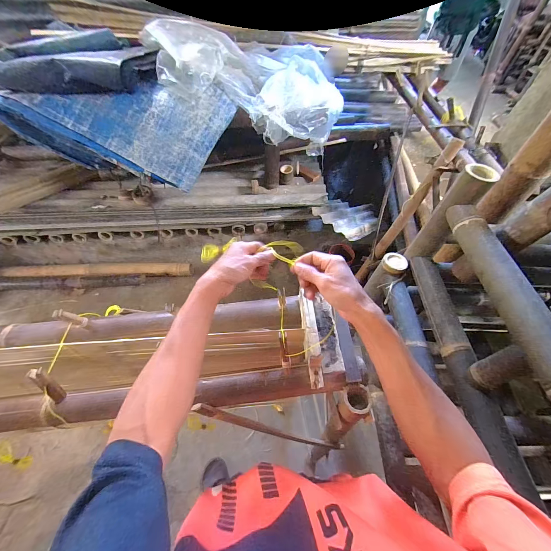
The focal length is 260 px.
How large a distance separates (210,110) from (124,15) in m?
0.858

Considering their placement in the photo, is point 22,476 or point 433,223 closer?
point 433,223

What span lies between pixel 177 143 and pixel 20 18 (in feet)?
3.558

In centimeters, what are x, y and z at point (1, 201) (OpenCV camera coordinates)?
(-121.5, -32.9, 115.0)

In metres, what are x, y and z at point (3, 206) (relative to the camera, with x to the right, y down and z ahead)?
(-1.189, -0.301, 1.133)

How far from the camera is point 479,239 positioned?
23.82 inches

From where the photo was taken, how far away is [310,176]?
141.6cm

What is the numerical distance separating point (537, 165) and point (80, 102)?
140.9 centimetres

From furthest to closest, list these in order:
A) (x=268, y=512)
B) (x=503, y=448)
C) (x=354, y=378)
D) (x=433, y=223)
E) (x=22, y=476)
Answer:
1. (x=22, y=476)
2. (x=433, y=223)
3. (x=503, y=448)
4. (x=354, y=378)
5. (x=268, y=512)

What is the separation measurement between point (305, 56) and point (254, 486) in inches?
60.52

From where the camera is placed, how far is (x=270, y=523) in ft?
1.051

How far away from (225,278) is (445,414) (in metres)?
0.305

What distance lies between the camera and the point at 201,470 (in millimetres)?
1034

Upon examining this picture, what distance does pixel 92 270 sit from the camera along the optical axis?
151.2 cm

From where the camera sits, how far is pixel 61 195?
129.2 centimetres

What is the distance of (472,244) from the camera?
61.4 centimetres

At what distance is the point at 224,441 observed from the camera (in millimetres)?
1126

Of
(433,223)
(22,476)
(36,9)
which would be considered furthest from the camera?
(36,9)

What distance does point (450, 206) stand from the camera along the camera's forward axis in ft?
2.265

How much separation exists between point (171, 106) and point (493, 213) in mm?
1130

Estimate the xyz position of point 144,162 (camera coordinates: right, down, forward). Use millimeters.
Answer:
(-496, -427, 981)

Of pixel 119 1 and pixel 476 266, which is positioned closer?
pixel 476 266

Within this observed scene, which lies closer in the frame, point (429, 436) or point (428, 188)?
point (429, 436)
